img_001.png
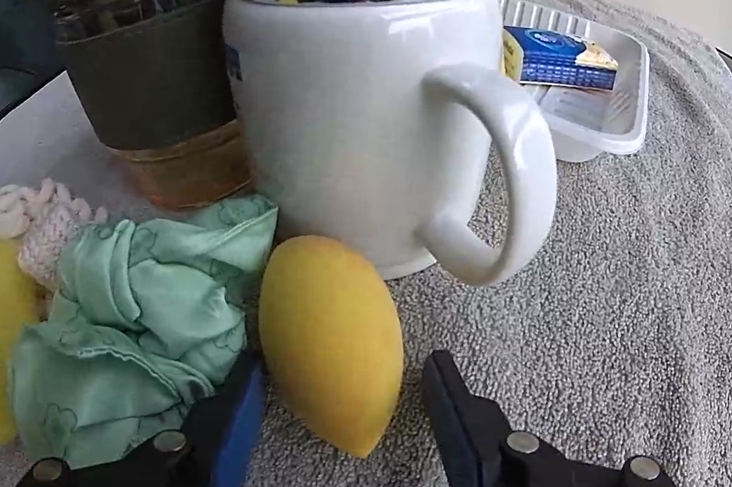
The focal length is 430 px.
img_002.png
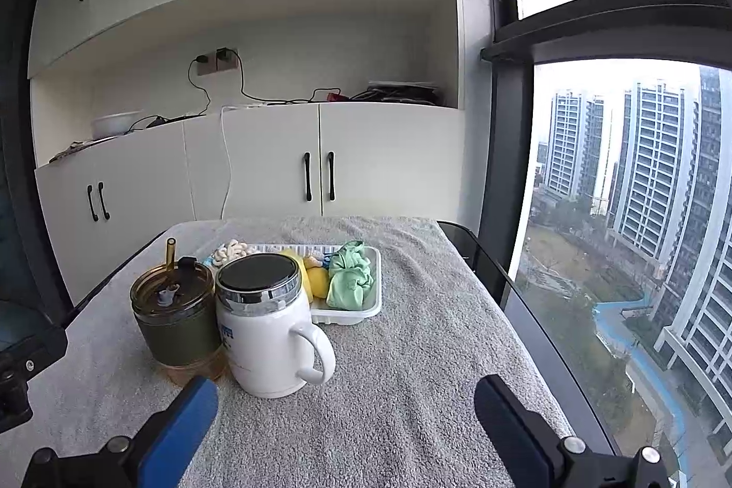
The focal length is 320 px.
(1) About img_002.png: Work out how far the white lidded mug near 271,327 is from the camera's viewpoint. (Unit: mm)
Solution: 256 millimetres.
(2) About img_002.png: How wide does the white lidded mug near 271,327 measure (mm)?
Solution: 85 millimetres.
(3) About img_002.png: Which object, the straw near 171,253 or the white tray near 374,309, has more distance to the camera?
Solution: The white tray.
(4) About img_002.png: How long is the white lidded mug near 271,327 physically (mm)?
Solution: 140 millimetres.
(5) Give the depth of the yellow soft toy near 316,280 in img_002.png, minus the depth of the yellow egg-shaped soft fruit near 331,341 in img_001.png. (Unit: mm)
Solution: 328 millimetres.
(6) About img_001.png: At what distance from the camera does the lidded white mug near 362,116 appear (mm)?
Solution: 102 millimetres.
